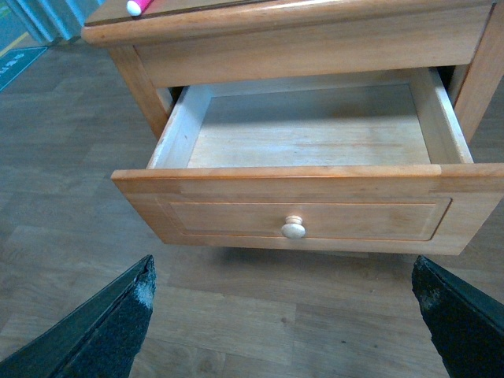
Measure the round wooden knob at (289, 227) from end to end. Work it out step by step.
Real span ≈ 2.2 cm
Endpoints: (282, 227), (303, 227)
Apparent span = 303 − 282 = 21 px
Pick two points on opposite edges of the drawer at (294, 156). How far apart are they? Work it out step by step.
Real span ≈ 34.5 cm
Endpoints: (153, 152), (472, 162)
Apparent span = √((472 − 153)² + (162 − 152)²) = 319 px
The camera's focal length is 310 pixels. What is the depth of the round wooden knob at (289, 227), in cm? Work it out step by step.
Depth = focal length × real span ÷ apparent span = 310 × 2.2 ÷ 21 = 32.5 cm
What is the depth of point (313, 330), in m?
0.574
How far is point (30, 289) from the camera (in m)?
0.749
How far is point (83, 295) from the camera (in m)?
0.711
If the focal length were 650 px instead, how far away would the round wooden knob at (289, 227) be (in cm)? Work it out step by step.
Depth = focal length × real span ÷ apparent span = 650 × 2.2 ÷ 21 = 68.1 cm
